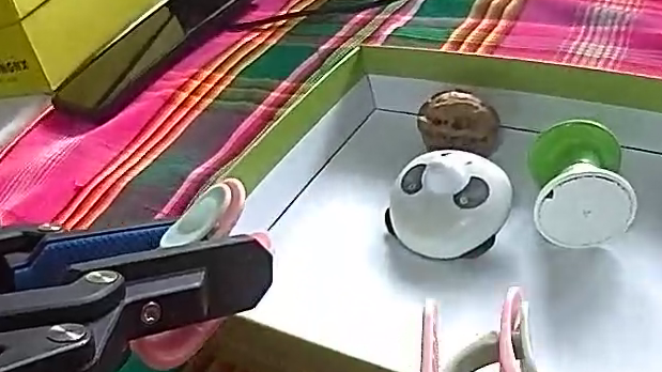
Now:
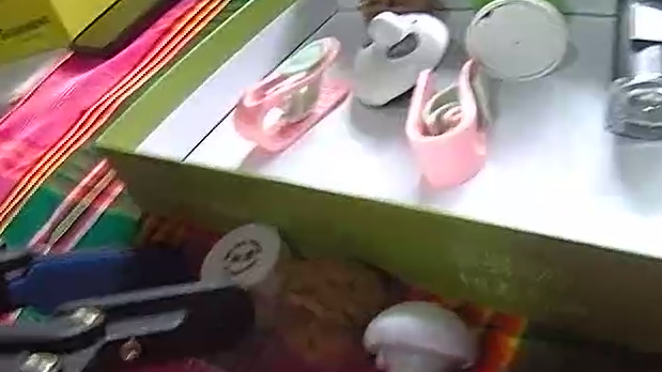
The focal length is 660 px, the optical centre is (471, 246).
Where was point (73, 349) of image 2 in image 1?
moved
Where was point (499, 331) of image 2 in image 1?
out of view
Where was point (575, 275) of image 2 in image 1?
out of view
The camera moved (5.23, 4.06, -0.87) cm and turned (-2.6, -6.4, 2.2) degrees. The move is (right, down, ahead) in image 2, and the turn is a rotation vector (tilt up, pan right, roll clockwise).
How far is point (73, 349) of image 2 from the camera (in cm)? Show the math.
Match in image 1: it moved, so can't triangulate
Depth ≈ 12.1 cm
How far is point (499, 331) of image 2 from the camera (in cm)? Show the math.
Match in image 1: out of view, so can't triangulate
Depth ≈ 16.2 cm
